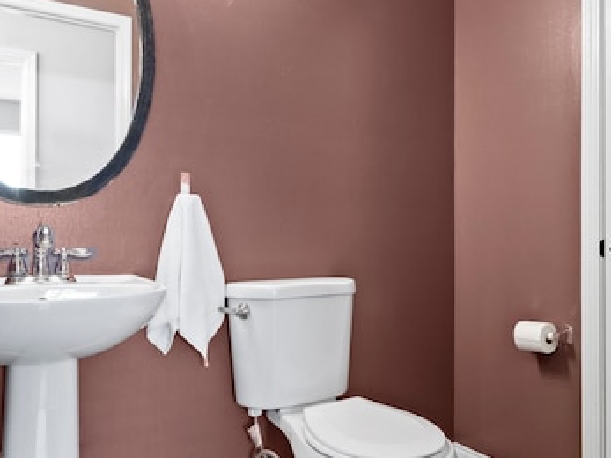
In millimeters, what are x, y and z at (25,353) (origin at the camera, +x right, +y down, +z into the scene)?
(-575, 257, 1211)

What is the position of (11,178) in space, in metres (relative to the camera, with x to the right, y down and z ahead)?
(-0.78, -0.13, 1.57)

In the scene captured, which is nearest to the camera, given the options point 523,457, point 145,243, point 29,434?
point 29,434

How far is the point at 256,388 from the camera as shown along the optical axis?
1732mm

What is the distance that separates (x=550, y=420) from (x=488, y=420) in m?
0.29

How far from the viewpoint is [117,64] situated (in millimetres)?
1708

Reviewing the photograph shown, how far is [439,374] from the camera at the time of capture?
2319 millimetres

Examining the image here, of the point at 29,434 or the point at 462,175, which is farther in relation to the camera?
the point at 462,175

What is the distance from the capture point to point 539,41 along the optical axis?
202 centimetres

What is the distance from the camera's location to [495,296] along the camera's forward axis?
2.17m

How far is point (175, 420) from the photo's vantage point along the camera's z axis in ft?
5.77

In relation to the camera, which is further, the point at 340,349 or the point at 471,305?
the point at 471,305

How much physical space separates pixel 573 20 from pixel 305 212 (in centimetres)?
113

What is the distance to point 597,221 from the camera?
1800mm

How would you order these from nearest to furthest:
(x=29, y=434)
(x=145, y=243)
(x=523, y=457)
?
(x=29, y=434)
(x=145, y=243)
(x=523, y=457)

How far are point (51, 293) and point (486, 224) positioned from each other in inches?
62.1

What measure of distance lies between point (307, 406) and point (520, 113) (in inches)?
51.4

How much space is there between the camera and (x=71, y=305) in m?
1.18

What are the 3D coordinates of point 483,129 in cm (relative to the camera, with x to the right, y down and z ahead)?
(72, -40, 226)

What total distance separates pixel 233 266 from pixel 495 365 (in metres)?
1.09

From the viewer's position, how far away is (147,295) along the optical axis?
1305mm

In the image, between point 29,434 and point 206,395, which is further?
point 206,395

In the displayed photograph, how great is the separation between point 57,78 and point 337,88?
940mm
